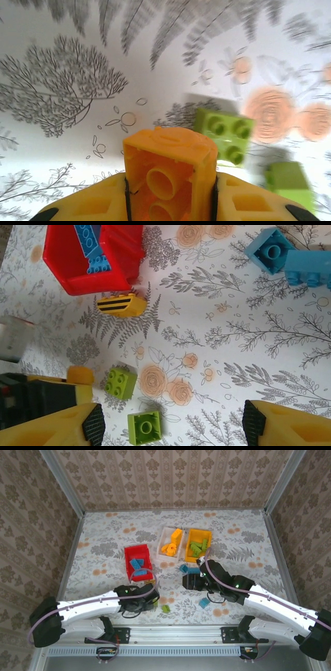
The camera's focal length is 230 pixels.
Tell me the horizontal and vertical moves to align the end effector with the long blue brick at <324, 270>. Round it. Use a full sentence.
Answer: For the TCP to aim directly at the long blue brick at <324, 270>, the required in-plane correction is 5 in right and 1 in up.
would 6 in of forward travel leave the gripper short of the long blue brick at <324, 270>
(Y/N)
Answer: N
